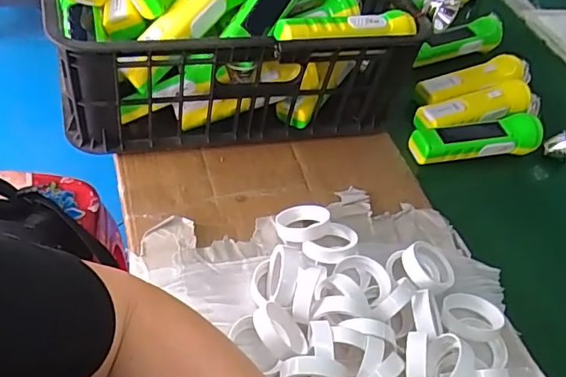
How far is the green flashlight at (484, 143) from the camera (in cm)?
61.1
